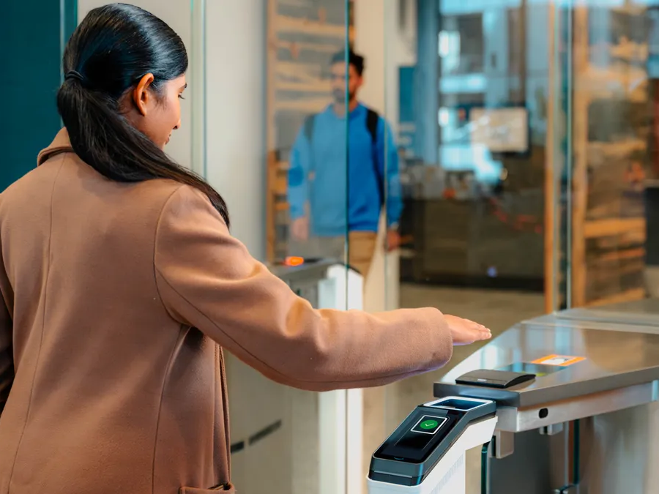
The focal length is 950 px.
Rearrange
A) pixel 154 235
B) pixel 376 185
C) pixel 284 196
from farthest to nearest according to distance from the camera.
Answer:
pixel 376 185
pixel 284 196
pixel 154 235

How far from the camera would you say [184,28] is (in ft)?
8.97

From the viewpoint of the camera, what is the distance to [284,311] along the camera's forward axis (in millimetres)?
1062

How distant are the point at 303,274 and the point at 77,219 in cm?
174

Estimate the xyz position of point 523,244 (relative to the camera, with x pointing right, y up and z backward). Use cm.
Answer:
(85, 1, -421)

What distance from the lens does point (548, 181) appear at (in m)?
4.25

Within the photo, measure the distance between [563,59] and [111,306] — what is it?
1688mm

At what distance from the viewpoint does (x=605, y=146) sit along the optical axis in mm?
2530

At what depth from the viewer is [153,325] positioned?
1081mm

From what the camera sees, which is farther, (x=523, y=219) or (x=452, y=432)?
(x=523, y=219)

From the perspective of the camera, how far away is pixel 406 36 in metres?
4.52

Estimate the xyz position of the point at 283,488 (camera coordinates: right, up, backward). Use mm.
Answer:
(-135, -710, -2790)

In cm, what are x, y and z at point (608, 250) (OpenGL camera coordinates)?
(75, -1, -259)

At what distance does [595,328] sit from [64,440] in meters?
1.29

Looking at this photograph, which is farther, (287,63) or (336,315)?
(287,63)

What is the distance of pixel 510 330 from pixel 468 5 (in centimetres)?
273

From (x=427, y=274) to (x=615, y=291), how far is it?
1859 mm

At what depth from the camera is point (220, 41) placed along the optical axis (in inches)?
109

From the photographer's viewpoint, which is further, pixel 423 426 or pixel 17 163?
pixel 17 163

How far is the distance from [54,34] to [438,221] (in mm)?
2053

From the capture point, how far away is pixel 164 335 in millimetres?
1086

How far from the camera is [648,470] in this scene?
1648mm

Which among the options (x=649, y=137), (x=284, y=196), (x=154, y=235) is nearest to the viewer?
(x=154, y=235)
